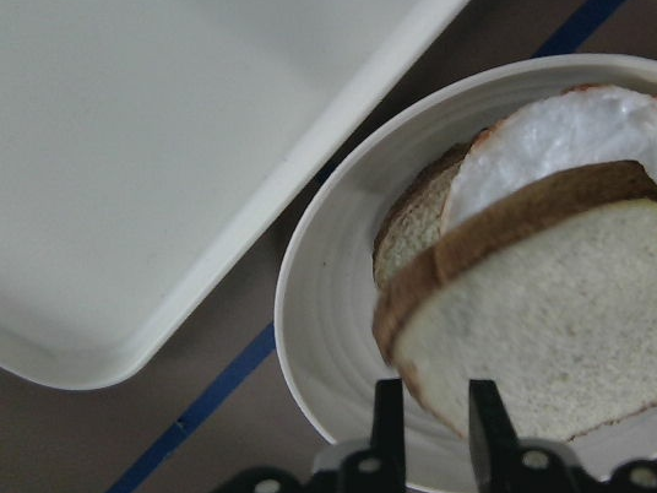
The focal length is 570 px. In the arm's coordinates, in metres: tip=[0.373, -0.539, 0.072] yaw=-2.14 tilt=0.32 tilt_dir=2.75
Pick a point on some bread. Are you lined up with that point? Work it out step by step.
Bread: at (573, 294)
Spot straight below the gripper: (424, 346)
Gap right in the image: about 0.045 m
Gap up in the image: about 0.023 m
Image right, in the arm's axes = (cos(yaw), sin(yaw)) = (cos(-2.14), sin(-2.14)) = (-0.539, -0.842)
Image up, in the arm's axes = (-sin(yaw), cos(yaw)) = (0.842, -0.539)
Move = gap right * image right + gap up * image up = 0.045 * (-0.539, -0.842) + 0.023 * (0.842, -0.539) = (-0.005, -0.050) m
Target = tip + move = (0.373, -0.539) + (-0.005, -0.050) = (0.368, -0.589) m
Length of the move = sqrt((-0.005)^2 + (-0.050)^2) = 0.050 m
Lined up (within 0.02 m)? 0.050 >= 0.02, so no
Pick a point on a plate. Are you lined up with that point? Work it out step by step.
Plate: at (331, 362)
Spot straight below the gripper: (424, 346)
Gap right in the image: about -0.034 m
Gap up in the image: about -0.029 m
Image right, in the arm's axes = (cos(yaw), sin(yaw)) = (cos(-2.14), sin(-2.14)) = (-0.539, -0.842)
Image up, in the arm's axes = (-sin(yaw), cos(yaw)) = (0.842, -0.539)
Move = gap right * image right + gap up * image up = -0.034 * (-0.539, -0.842) + (-0.029) * (0.842, -0.539) = (-0.006, 0.044) m
Target = tip + move = (0.373, -0.539) + (-0.006, 0.044) = (0.367, -0.495) m
Length of the move = sqrt((-0.006)^2 + 0.044^2) = 0.044 m
Lined up (within 0.02 m)? 0.044 >= 0.02, so no
